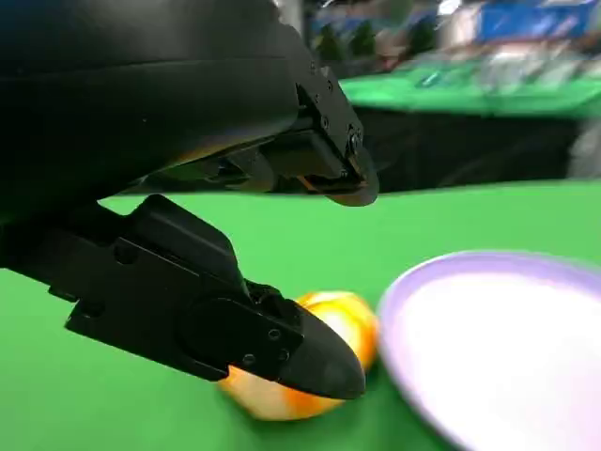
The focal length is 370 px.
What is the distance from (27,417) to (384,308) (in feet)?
0.744

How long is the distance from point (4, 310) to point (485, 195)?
0.546 m

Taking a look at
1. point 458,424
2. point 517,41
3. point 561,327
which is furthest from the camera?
point 517,41

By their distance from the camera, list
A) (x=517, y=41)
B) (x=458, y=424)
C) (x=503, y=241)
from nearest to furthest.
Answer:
(x=458, y=424)
(x=503, y=241)
(x=517, y=41)

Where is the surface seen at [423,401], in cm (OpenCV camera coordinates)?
(6.6, 9.8, 20.4)

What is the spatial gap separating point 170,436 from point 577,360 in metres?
0.244

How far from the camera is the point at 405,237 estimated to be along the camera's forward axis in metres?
0.400

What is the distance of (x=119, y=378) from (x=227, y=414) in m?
0.083

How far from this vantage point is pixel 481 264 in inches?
12.16

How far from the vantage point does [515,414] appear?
195mm

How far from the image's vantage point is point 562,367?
0.221 m

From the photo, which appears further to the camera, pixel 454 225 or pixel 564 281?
pixel 454 225

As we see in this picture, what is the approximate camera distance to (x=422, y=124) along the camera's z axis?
0.819 m

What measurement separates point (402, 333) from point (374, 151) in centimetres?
63.5

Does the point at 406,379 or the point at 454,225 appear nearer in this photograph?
the point at 406,379

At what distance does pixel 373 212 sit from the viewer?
18.30 inches

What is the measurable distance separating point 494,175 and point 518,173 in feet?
0.174

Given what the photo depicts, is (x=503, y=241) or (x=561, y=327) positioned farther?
(x=503, y=241)

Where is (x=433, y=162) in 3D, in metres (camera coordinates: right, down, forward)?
(0.300, -0.153, 0.869)

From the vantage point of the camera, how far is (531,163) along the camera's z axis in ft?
2.782

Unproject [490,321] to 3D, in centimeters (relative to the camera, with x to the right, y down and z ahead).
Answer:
(13.2, 6.8, 26.2)

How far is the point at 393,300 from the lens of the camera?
267 millimetres

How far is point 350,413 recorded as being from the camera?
0.205 metres
